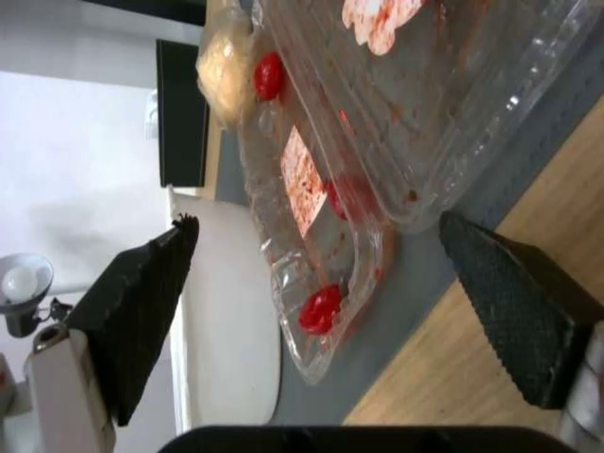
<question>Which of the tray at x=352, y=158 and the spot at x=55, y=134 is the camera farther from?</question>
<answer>the spot at x=55, y=134</answer>
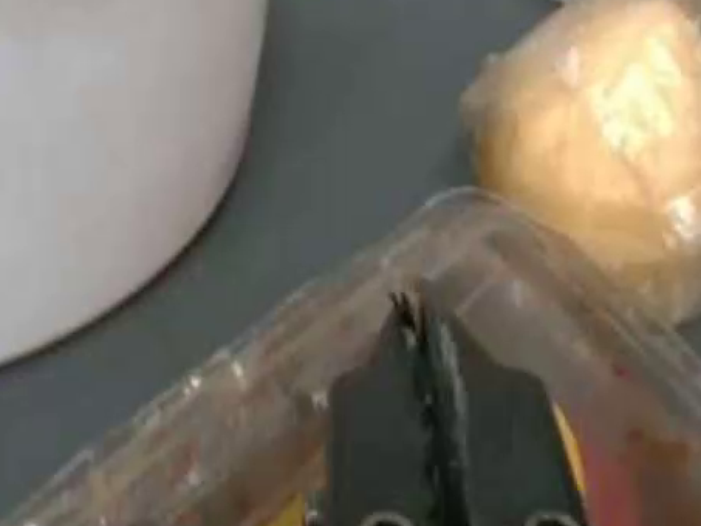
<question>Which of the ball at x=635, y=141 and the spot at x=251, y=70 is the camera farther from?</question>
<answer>the spot at x=251, y=70</answer>
